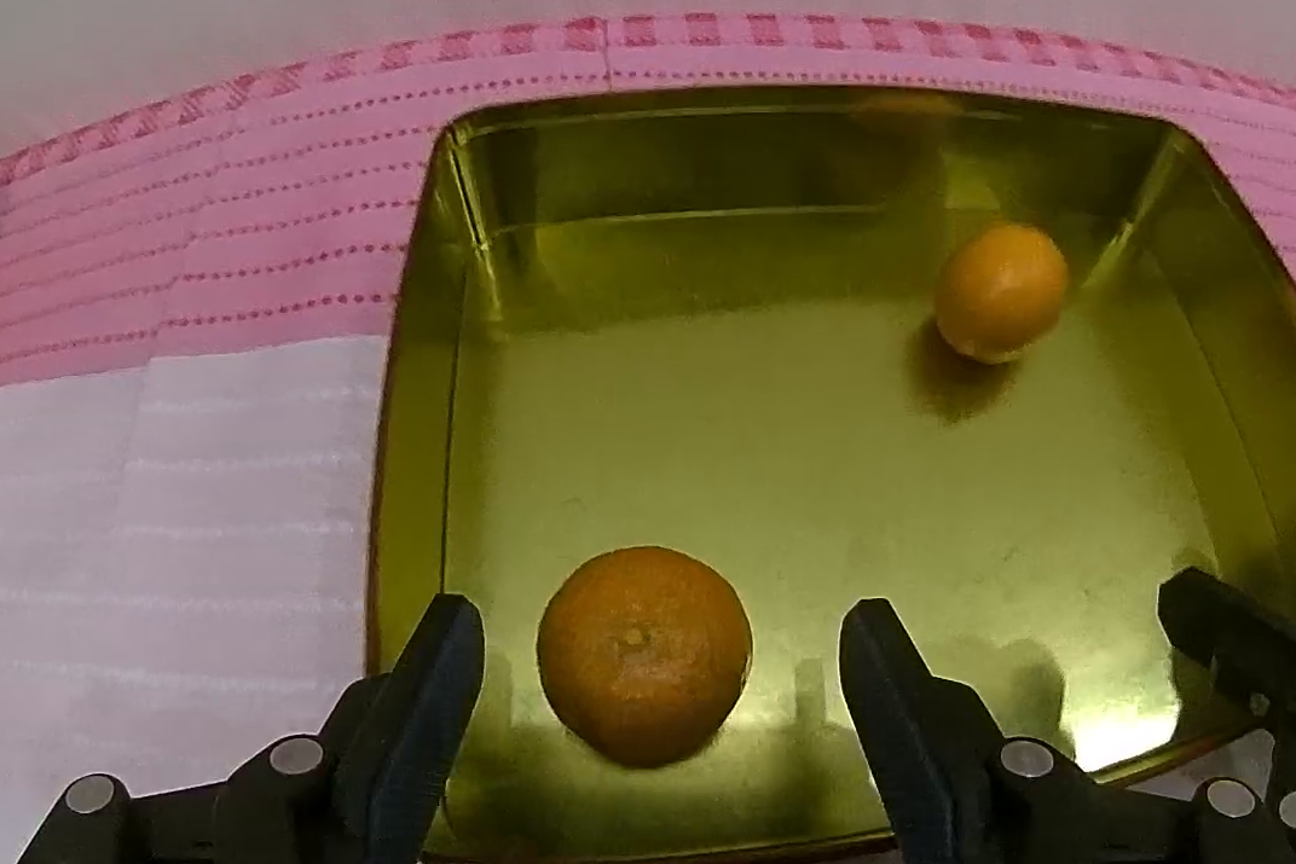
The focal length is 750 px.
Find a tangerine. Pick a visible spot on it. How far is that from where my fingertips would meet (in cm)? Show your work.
Where the fingertips would meet: at (657, 608), depth ≈ 13.1 cm
Tangerine: at (646, 653), depth ≈ 13.0 cm
Forward = object depth - fingertip depth = 13.0 - 13.1 = -0.1 cm
Right of the fingertips ≈ -0.2 cm
Down from the fingertips ≈ 0.8 cm
Distance = √(forward² + right² + down²) = √((-0.1)² + (-0.2)² + 0.8²) = 0.8 cm
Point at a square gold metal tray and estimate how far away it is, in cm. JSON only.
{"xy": [1260, 372], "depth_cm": 17.6}
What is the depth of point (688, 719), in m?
0.131
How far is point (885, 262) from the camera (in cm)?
22.0
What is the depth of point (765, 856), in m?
0.099
